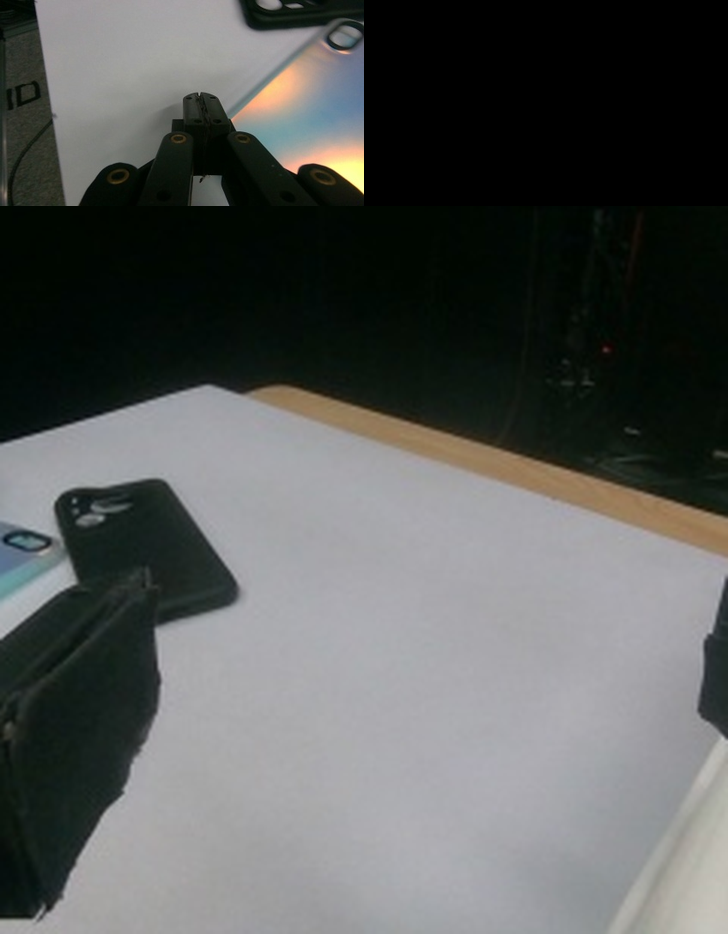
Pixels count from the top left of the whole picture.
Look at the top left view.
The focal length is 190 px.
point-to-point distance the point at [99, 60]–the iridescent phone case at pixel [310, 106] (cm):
15.0
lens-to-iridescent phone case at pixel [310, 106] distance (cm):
11.8
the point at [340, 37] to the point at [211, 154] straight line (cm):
14.3
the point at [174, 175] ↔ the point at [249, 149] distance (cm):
2.8
